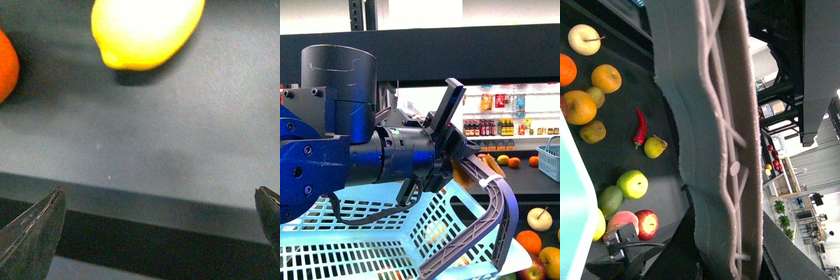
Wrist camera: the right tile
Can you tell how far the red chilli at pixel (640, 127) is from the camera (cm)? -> 79.9 centimetres
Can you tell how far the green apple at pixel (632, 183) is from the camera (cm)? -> 61.7 centimetres
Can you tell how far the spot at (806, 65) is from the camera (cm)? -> 48.2 centimetres
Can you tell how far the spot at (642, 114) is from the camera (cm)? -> 83.8 centimetres
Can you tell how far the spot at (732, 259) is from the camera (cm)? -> 6.0 centimetres
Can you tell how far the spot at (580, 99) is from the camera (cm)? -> 53.8 centimetres
